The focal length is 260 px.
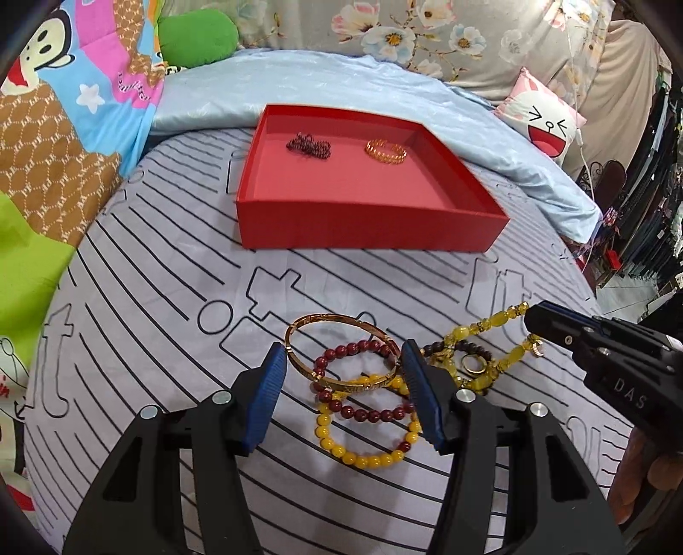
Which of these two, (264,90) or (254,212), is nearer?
(254,212)

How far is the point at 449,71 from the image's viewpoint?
83.4 cm

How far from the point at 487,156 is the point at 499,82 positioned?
89.9cm

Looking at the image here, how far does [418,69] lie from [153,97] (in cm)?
106.4

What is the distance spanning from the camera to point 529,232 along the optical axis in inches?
12.12

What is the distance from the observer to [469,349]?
178 mm

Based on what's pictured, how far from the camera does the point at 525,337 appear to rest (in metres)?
0.196

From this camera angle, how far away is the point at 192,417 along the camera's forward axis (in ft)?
0.224

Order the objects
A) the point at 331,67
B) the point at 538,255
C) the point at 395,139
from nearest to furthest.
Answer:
the point at 538,255, the point at 395,139, the point at 331,67

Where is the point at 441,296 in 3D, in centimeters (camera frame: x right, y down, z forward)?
(8.2, 1.6, 20.5)

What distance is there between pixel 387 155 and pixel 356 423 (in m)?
0.321

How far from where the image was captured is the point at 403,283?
0.678 feet

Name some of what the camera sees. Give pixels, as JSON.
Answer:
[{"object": "floral fabric", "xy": [427, 38]}]

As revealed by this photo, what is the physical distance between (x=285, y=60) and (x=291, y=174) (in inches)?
29.73

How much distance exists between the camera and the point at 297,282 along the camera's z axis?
190 millimetres

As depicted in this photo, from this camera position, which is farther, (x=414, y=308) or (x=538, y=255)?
(x=538, y=255)

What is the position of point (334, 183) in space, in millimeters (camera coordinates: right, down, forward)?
(-8, -103, 274)

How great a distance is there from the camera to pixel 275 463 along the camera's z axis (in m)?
0.116
